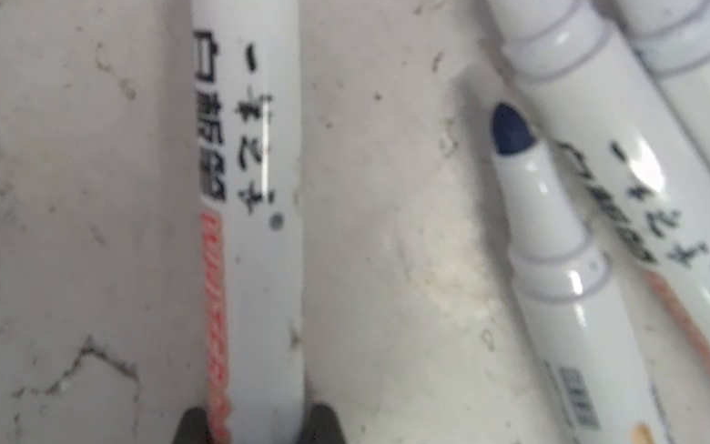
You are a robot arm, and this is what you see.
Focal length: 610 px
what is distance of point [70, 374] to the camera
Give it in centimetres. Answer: about 9.7 centimeters
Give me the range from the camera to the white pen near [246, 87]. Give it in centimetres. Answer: about 7.1 centimeters
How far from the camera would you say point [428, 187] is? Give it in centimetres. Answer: about 9.4 centimeters
